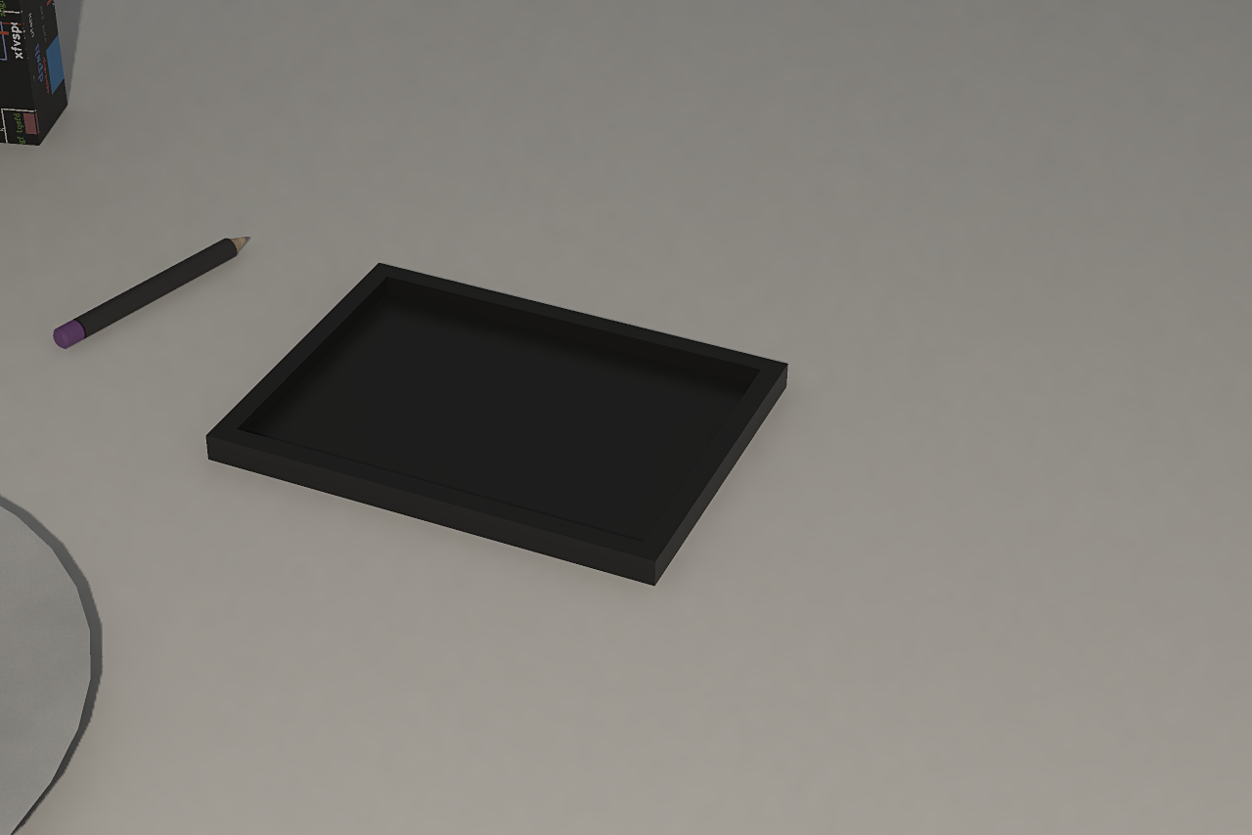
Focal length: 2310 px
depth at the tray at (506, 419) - 813 mm
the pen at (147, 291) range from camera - 870 mm
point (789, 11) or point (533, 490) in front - point (533, 490)
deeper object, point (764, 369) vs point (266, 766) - point (764, 369)
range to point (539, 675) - 708 mm
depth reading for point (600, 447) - 801 mm
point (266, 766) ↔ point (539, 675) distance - 88 mm
